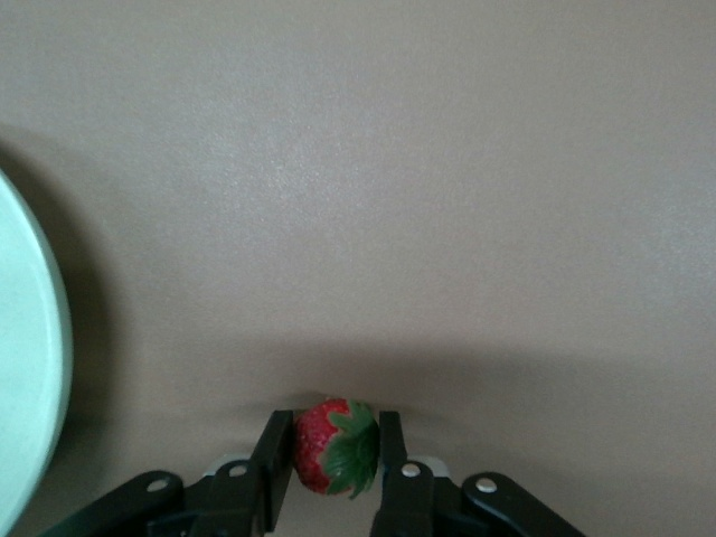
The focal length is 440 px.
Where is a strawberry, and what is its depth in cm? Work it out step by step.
Pixel: (337, 446)
Opposite edges: (336, 398), (336, 493)
Apparent size = 493 - 398 = 95 px
Actual size ~ 3.0 cm
Depth = focal length * actual size / apparent size = 440 * 3.0 / 95 = 13.9 cm
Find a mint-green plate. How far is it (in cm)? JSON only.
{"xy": [36, 340], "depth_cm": 15.7}
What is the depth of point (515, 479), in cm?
16.3
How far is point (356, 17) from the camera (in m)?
0.163
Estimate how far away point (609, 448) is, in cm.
16.3
